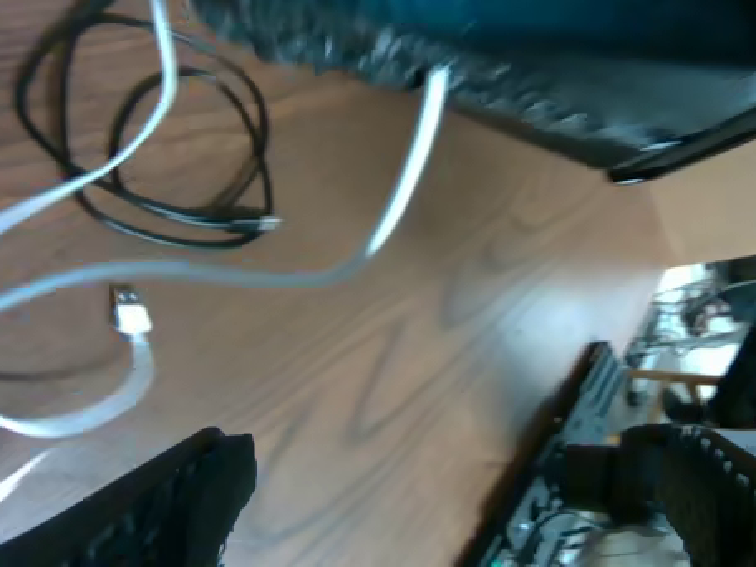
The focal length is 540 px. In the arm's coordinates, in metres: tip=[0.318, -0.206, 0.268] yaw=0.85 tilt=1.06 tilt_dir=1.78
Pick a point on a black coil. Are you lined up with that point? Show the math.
Black coil: at (173, 153)
Spot straight below the gripper: (63, 446)
Offset right in the picture ~ 0.024 m
Offset up in the picture ~ 0.179 m
Picture right, in the arm's axes = (cos(yaw), sin(yaw)) = (cos(0.85), sin(0.85)) = (0.660, 0.751)
Picture up, in the arm's axes = (-sin(yaw), cos(yaw)) = (-0.751, 0.660)
Move = offset right * picture right + offset up * picture up = 0.024 * (0.660, 0.751) + 0.179 * (-0.751, 0.660) = (-0.119, 0.136) m
Target = tip + move = (0.318, -0.206) + (-0.119, 0.136) = (0.199, -0.070) m
Distance to move = sqrt((-0.119)**2 + 0.136**2) = 0.181 m
Lined up (within 0.02 m)? 0.181 >= 0.02, so no
